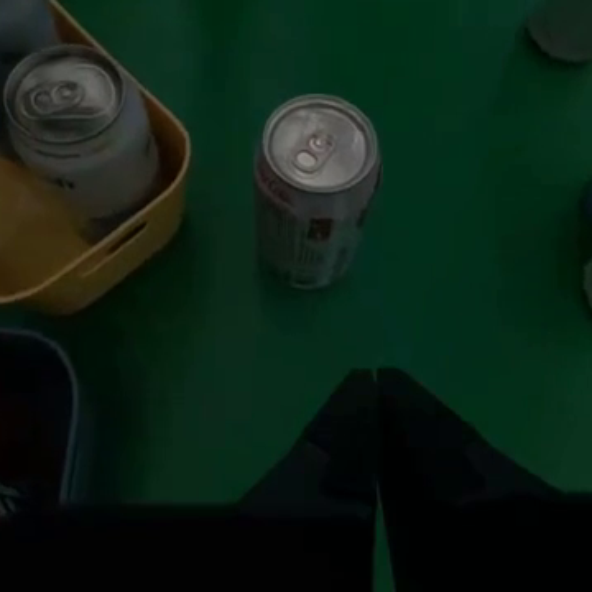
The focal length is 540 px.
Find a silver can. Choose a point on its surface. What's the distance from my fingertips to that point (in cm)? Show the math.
Where the fingertips would meet: pixel (356, 390), depth ≈ 10.9 cm
Silver can: pixel (79, 125), depth ≈ 25.2 cm
Forward = object depth − fingertip depth = 25.2 − 10.9 = 14.3 cm
Right of the fingertips ≈ -11.7 cm
Down from the fingertips ≈ -10.1 cm
Straight-line distance = √(forward² + right² + down²) = √(14.3² + (-11.7)² + (-10.1)²) = 21.1 cm
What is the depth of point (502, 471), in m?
0.064
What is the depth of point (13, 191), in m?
0.373
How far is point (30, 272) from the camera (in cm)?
35.5
